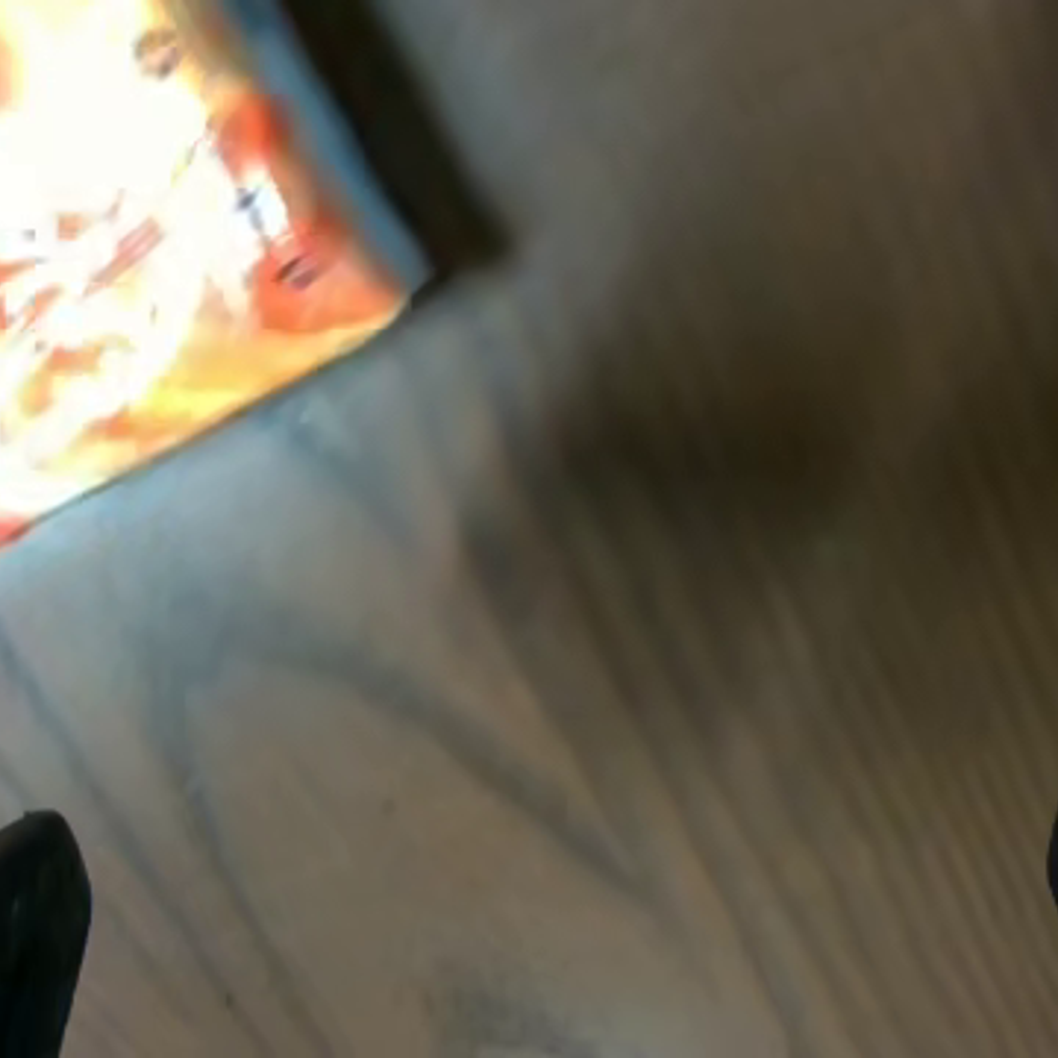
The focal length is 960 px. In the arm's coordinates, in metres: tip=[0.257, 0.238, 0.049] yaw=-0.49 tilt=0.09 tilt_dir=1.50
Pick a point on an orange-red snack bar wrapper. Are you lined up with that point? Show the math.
Orange-red snack bar wrapper: at (33, 260)
Going straight down, the gripper lands at: (560, 610)
Gap right in the image ~ -0.061 m
Gap up in the image ~ 0.057 m
Image right, in the arm's axes = (cos(yaw), sin(yaw)) = (cos(-0.49), sin(-0.49)) = (0.882, -0.471)
Image up, in the arm's axes = (-sin(yaw), cos(yaw)) = (0.471, 0.882)
Move = gap right * image right + gap up * image up = -0.061 * (0.882, -0.471) + 0.057 * (0.471, 0.882) = (-0.027, 0.079) m
Goal = tip + move = (0.257, 0.238) + (-0.027, 0.079) = (0.230, 0.317) m
Distance to move = sqrt((-0.027)**2 + 0.079**2) = 0.083 m
Lined up (within 0.02 m)? 0.083 >= 0.02, so no
